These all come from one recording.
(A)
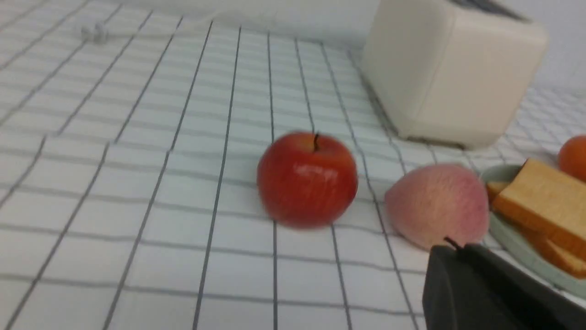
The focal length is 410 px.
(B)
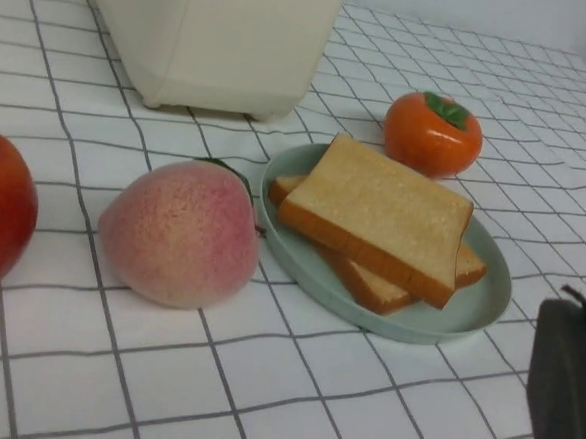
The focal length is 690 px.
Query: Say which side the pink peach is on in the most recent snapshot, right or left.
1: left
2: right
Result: 1
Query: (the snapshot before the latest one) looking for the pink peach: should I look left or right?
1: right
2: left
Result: 1
